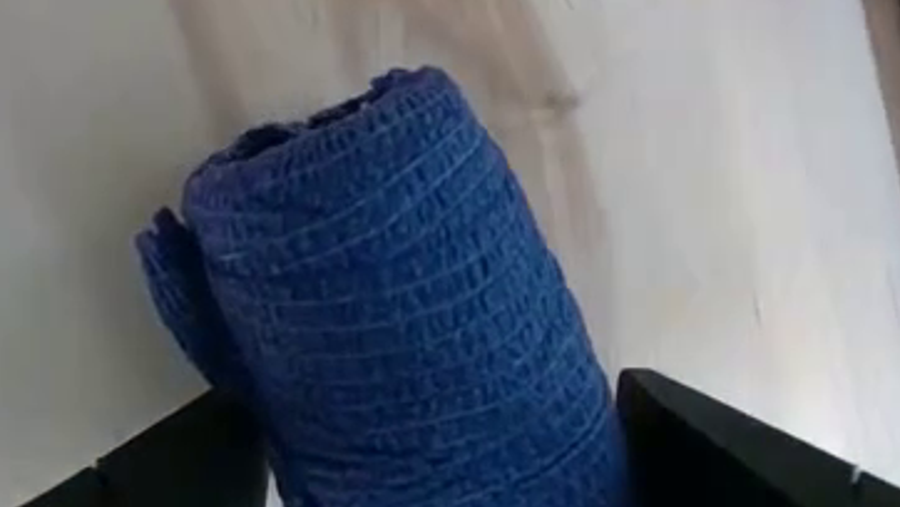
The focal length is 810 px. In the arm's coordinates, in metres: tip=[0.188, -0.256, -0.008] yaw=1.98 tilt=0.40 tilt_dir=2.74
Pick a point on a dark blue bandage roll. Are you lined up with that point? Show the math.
Dark blue bandage roll: at (394, 359)
Going straight down, the gripper lands at: (448, 401)
Gap right in the image ≈ -0.015 m
Gap up in the image ≈ 0.011 m
Image right, in the arm's axes = (cos(yaw), sin(yaw)) = (cos(1.98), sin(1.98)) = (-0.398, 0.917)
Image up, in the arm's axes = (-sin(yaw), cos(yaw)) = (-0.917, -0.398)
Move = gap right × image right + gap up × image up = -0.015 × (-0.398, 0.917) + 0.011 × (-0.917, -0.398) = (-0.004, -0.018) m
Goal = tip + move = (0.188, -0.256) + (-0.004, -0.018) = (0.184, -0.274) m
Length of the move = √((-0.004)² + (-0.018)²) = 0.018 m
Lined up (within 0.02 m)? 0.018 < 0.02, so yes
